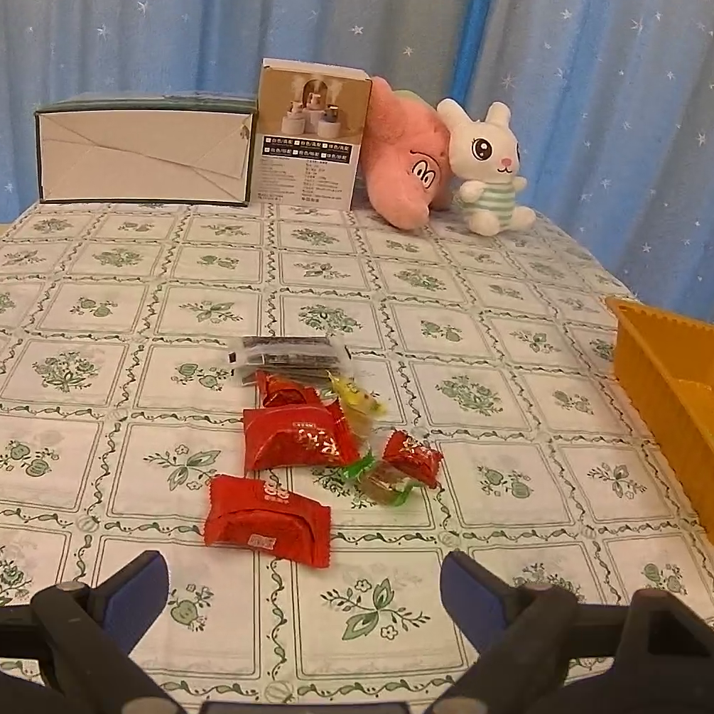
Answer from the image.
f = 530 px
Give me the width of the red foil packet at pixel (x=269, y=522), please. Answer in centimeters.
3.3 centimeters
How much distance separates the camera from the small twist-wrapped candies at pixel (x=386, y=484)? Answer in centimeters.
30.3 centimeters
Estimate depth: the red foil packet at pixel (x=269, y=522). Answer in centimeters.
26.1 centimeters
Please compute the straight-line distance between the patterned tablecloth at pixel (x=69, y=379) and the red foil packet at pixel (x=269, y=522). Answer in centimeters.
19.3 centimeters
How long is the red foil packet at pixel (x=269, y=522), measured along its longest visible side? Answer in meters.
0.064 meters
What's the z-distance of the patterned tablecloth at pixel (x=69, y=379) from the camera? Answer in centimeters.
35.1 centimeters
